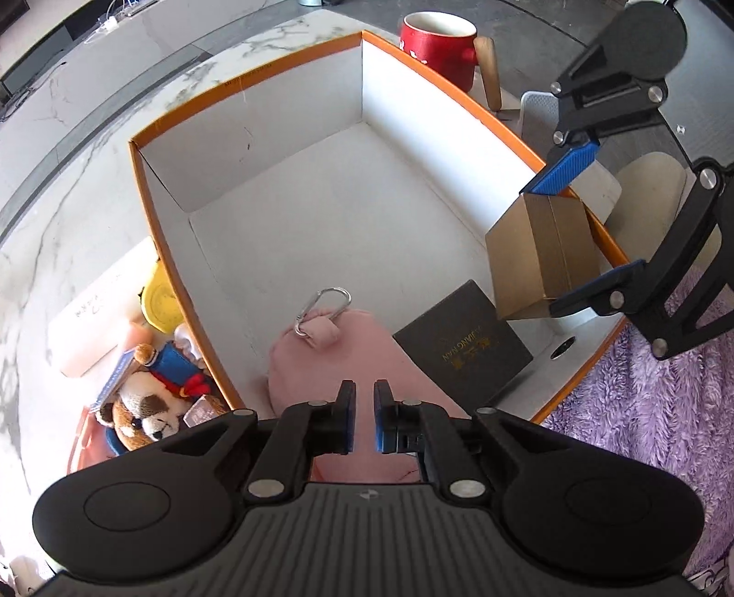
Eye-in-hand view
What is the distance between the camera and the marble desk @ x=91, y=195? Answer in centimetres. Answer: 30.4 centimetres
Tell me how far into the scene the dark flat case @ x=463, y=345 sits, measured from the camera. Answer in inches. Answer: 8.7 inches
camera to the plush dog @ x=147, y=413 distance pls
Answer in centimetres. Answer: 17.7 centimetres
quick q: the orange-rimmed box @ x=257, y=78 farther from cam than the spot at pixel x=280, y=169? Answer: no
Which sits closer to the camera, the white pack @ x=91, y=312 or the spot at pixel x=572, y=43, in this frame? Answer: the white pack @ x=91, y=312
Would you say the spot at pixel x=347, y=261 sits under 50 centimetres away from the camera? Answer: yes
